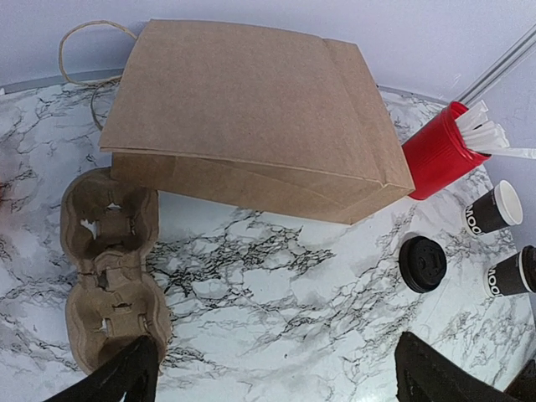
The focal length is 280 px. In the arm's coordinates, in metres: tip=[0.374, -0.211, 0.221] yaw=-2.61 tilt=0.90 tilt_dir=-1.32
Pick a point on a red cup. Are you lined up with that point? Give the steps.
Red cup: pixel (438, 155)
Spot straight below the gripper: (212, 334)
Error right in the picture ≈ 0.297 m
Error up in the picture ≈ 0.228 m
Picture right, in the arm's axes = (cos(yaw), sin(yaw)) = (cos(-2.61), sin(-2.61)) = (-0.862, -0.507)
Picture up, in the arm's axes = (-sin(yaw), cos(yaw)) = (0.507, -0.862)
Move = error right · picture right + error up · picture up = 0.297 · (-0.862, -0.507) + 0.228 · (0.507, -0.862) = (-0.140, -0.347) m
Goal = tip + move = (0.374, -0.211) + (-0.140, -0.347) = (0.234, -0.558) m
Length of the move = √((-0.140)² + (-0.347)²) = 0.374 m
Lined up (within 0.02 m)? 0.374 ≥ 0.02, so no
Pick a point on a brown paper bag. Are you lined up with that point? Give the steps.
Brown paper bag: pixel (265, 119)
Spot straight below the gripper: (212, 334)
Error right in the picture ≈ 0.018 m
Error up in the picture ≈ 0.172 m
Picture right, in the arm's axes = (cos(yaw), sin(yaw)) = (cos(-2.61), sin(-2.61)) = (-0.862, -0.507)
Picture up, in the arm's axes = (-sin(yaw), cos(yaw)) = (0.507, -0.862)
Move = error right · picture right + error up · picture up = 0.018 · (-0.862, -0.507) + 0.172 · (0.507, -0.862) = (0.072, -0.157) m
Goal = tip + move = (0.374, -0.211) + (0.072, -0.157) = (0.446, -0.368) m
Length of the move = √(0.072² + (-0.157)²) = 0.173 m
Lined up (within 0.02 m)? 0.173 ≥ 0.02, so no
